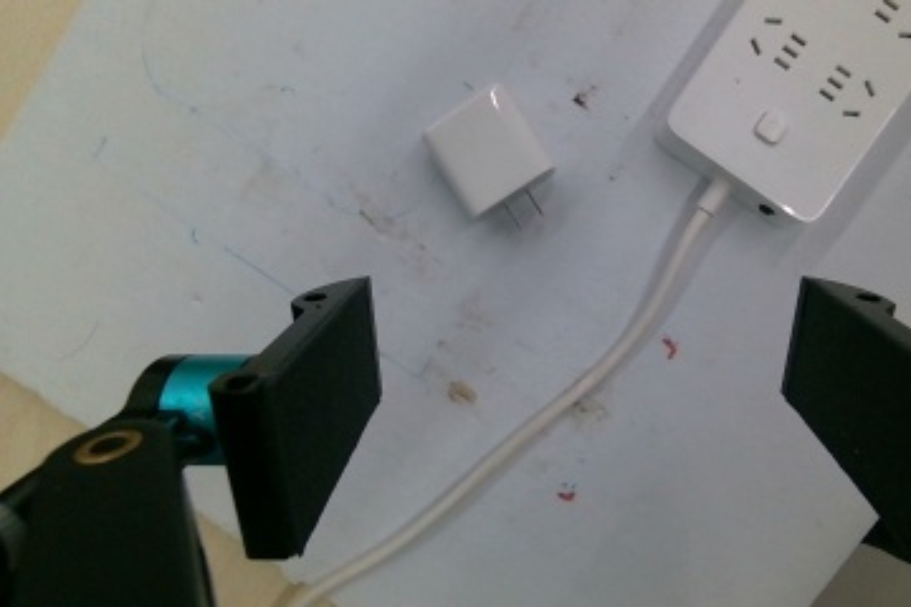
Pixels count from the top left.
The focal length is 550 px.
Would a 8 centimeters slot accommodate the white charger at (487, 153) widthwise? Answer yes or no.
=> yes
